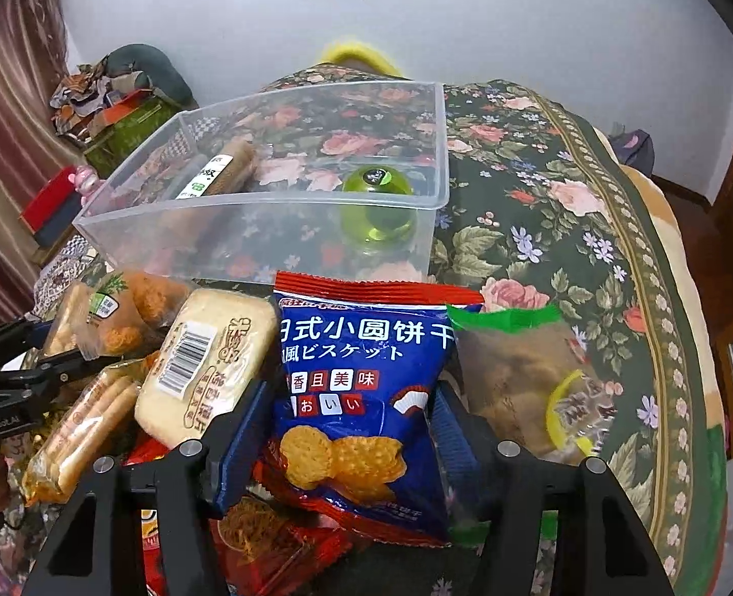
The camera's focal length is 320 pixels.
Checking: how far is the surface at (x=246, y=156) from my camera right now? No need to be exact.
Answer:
10 in
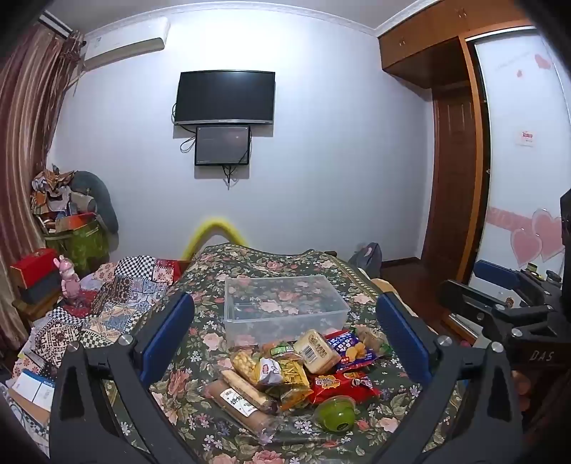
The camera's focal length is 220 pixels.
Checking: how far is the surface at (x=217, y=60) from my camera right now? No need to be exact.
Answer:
50 in
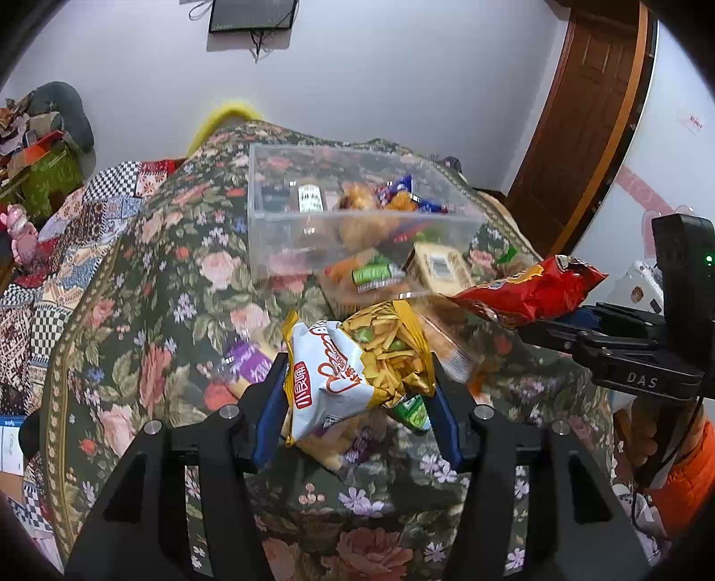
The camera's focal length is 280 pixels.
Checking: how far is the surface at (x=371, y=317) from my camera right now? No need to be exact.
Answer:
5 in
